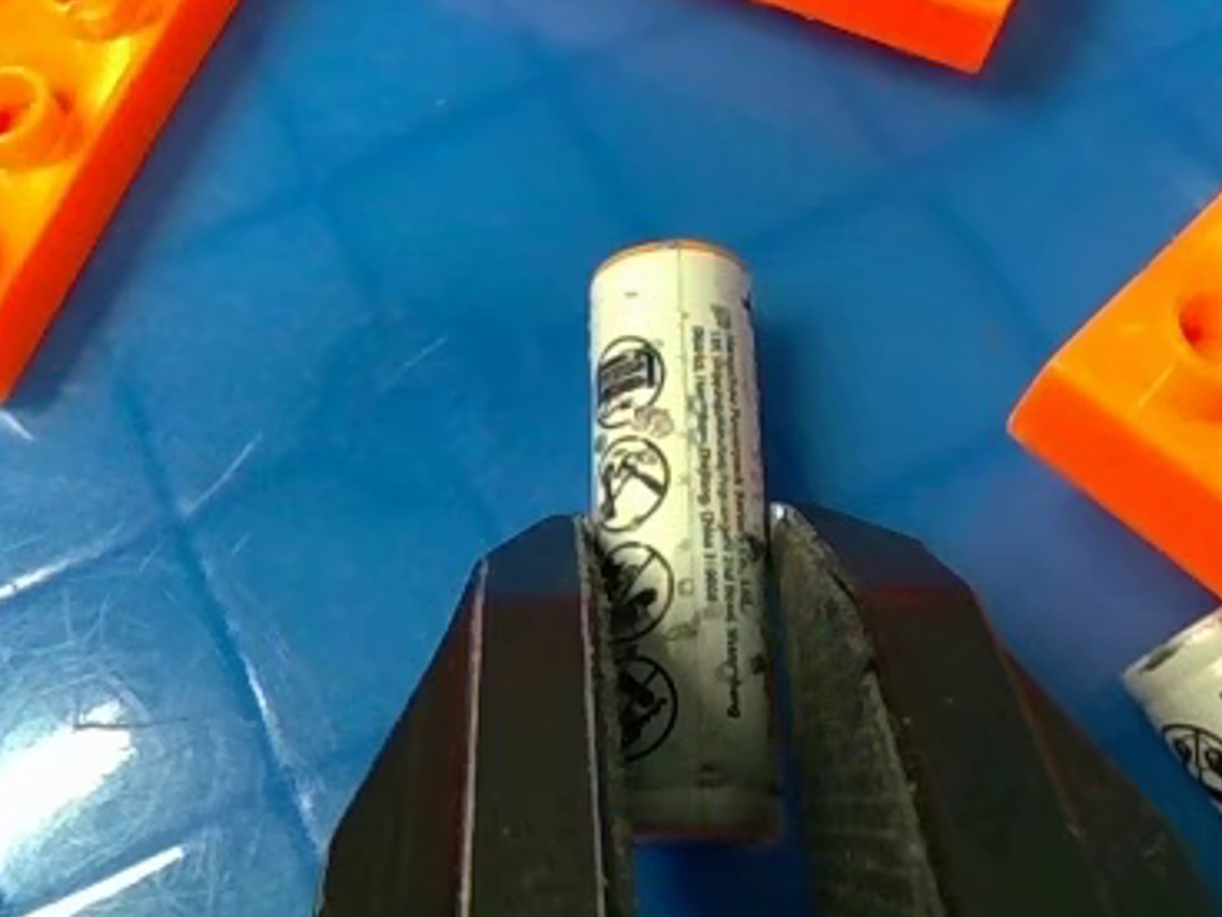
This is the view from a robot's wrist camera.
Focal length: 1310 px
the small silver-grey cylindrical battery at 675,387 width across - 0.012 m
